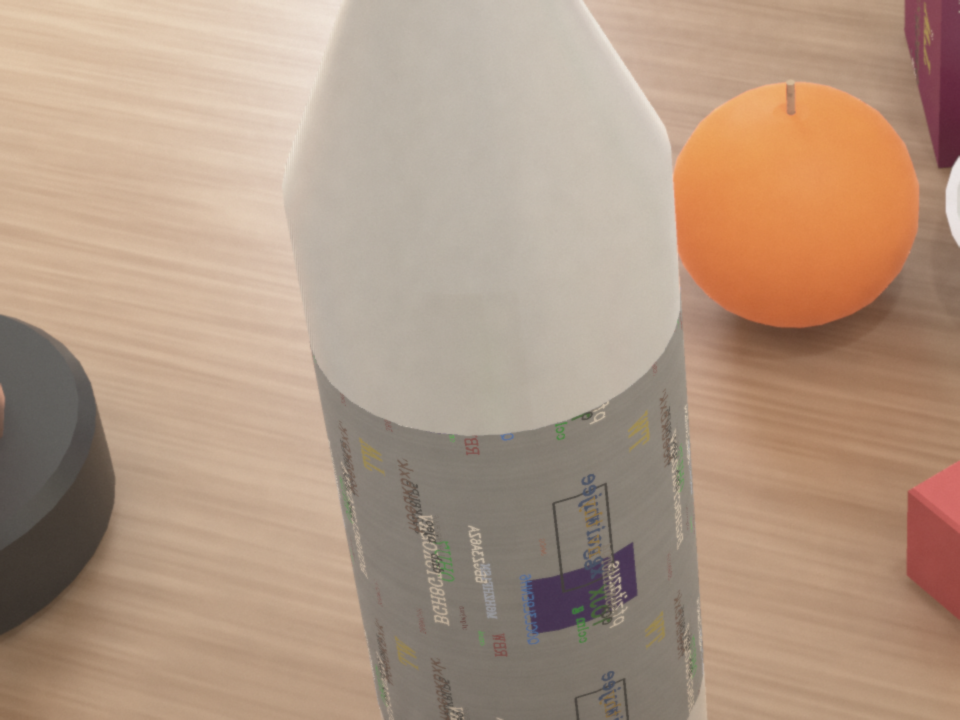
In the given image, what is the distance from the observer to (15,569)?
2.191 feet

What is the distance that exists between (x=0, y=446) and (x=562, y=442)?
229mm

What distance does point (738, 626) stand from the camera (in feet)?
2.16

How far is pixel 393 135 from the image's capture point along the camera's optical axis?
1.545 ft

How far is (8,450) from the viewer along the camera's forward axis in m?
0.68

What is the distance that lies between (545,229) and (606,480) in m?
0.07

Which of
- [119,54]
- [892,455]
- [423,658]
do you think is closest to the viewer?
[423,658]

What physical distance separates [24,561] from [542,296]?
0.24 meters

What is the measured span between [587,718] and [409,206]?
14.0 cm

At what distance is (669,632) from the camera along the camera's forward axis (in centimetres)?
56.1

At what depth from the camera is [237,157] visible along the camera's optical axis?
0.83 meters

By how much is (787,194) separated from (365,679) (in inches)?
6.77

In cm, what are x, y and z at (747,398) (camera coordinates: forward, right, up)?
(72.1, 7.4, -1.1)

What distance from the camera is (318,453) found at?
722 millimetres

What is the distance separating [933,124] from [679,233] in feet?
0.37

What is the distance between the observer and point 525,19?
0.47 m

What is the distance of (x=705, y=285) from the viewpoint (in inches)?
28.51

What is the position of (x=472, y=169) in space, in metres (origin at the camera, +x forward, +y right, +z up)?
(0.469, -0.001, 0.034)

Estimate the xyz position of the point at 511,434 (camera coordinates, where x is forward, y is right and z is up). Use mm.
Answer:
(501, 6, -14)

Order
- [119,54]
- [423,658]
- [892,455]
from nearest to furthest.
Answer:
[423,658]
[892,455]
[119,54]

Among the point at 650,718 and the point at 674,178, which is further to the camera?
the point at 674,178

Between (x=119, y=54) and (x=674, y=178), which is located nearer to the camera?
(x=674, y=178)
